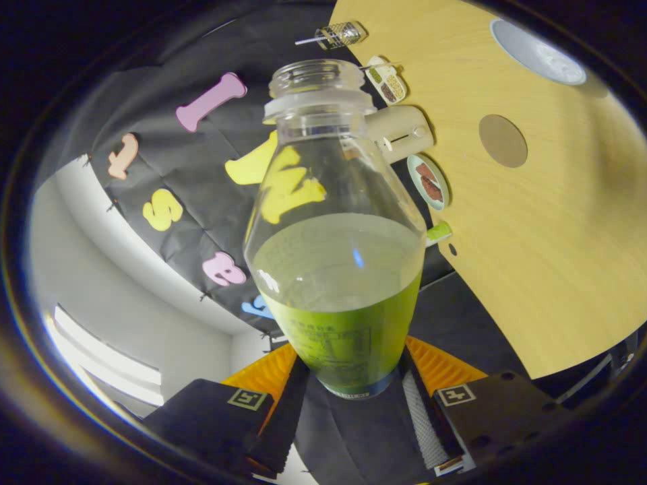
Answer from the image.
### How far from the camera would you say the surface at 406,371 is?
(A) 0.090 m (B) 0.301 m (C) 0.549 m (D) 0.165 m
(A) 0.090 m

### Is the round brown coaster located at 503,140 or is the beige cylinder located at 402,131 the farther one from the camera?
(A) the round brown coaster (B) the beige cylinder
(B) the beige cylinder

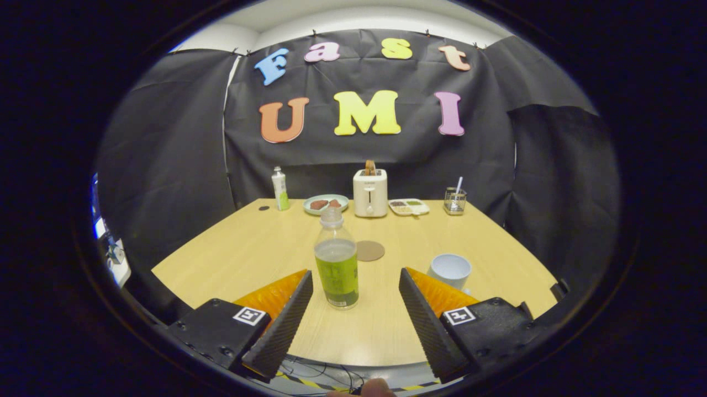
### How far from the camera would you say the cup located at 450,270 is?
(A) 0.234 m (B) 0.490 m
(A) 0.234 m

### Is the round brown coaster located at 369,251 or is the surface at 342,184 the farther one from the camera?
(A) the round brown coaster located at 369,251 (B) the surface at 342,184
(B) the surface at 342,184

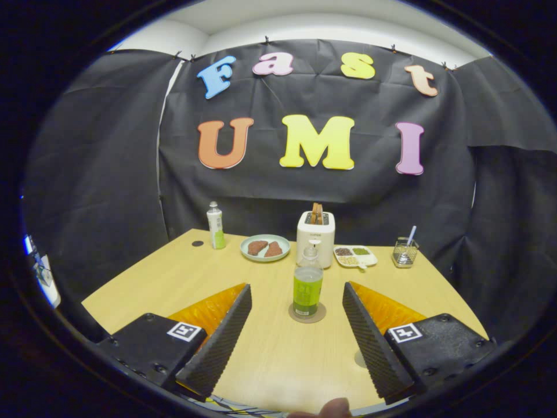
### How far from the camera would you say the wooden table located at 168,284 is?
(A) 0.203 m (B) 0.442 m
(B) 0.442 m

### Is the surface at 176,167 or is the pale plate located at 266,248 the farther one from the camera?
(A) the surface at 176,167 (B) the pale plate located at 266,248
(A) the surface at 176,167

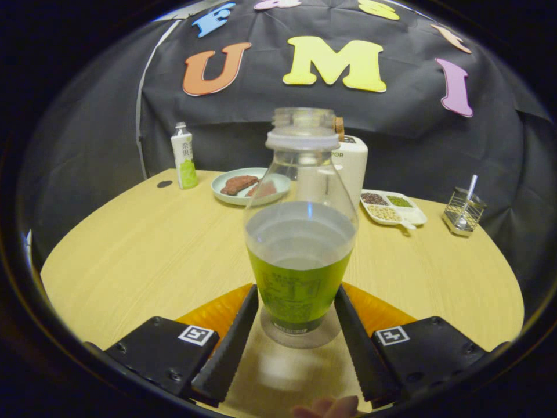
### How far from the camera would you say the white container located at 353,166 is?
(A) 0.259 m (B) 0.508 m
(A) 0.259 m

### Is the surface at 332,183 or is the small white-and-green carton located at 184,155 the farther one from the camera?
(A) the small white-and-green carton located at 184,155 (B) the surface at 332,183
(A) the small white-and-green carton located at 184,155

